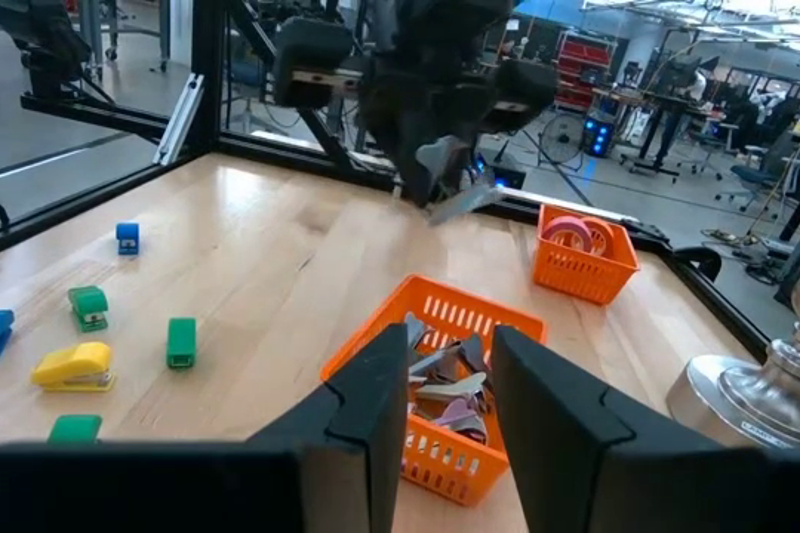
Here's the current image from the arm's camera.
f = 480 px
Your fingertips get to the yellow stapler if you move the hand 0.203 m to the left, 0.095 m down and 0.136 m forward.
